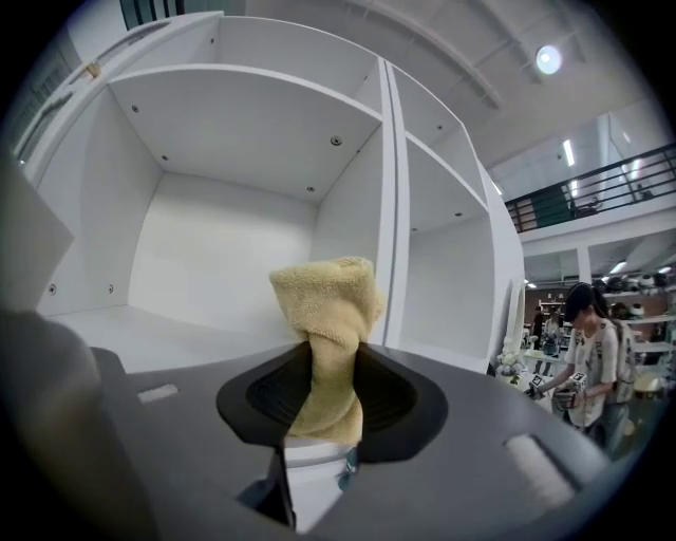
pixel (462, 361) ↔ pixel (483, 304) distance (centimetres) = 12
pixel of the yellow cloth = (325, 301)
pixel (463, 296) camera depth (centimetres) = 28
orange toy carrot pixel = orange toy carrot not found
